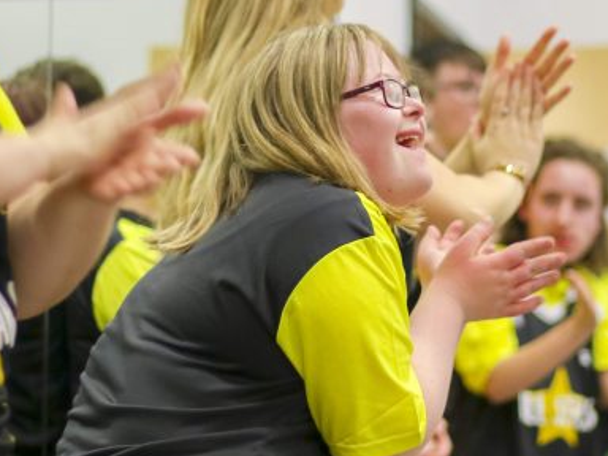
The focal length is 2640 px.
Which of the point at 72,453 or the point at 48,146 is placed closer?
the point at 48,146

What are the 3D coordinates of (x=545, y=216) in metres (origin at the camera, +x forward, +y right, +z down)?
(5.67, 0.52, -0.03)

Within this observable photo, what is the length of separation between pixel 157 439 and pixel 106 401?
4.4 inches

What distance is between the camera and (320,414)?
2.53 metres

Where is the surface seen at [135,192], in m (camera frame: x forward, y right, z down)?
(2.00, -0.13, -0.03)

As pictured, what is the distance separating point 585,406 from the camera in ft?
17.5

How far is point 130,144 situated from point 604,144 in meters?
6.47

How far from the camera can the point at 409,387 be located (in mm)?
2542

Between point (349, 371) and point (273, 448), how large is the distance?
0.34 ft

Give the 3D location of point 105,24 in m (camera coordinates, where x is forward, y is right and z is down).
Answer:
(4.54, -0.34, -0.35)

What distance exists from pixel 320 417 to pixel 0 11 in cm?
145

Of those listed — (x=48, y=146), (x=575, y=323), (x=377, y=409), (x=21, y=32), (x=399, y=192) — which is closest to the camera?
(x=48, y=146)

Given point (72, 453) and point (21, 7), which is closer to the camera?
point (72, 453)

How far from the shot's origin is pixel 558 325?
5.37 m

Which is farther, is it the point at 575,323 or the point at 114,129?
the point at 575,323

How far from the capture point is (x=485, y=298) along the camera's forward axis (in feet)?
9.04

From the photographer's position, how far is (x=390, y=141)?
2916 mm

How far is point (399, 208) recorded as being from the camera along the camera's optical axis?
2.95 metres

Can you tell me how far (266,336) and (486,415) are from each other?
8.40 feet

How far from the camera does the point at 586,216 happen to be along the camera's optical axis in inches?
226

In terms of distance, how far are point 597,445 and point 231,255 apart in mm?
2906

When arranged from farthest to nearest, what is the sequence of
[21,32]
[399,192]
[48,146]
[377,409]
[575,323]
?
[575,323] → [21,32] → [399,192] → [377,409] → [48,146]

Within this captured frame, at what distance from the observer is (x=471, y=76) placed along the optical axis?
628 centimetres
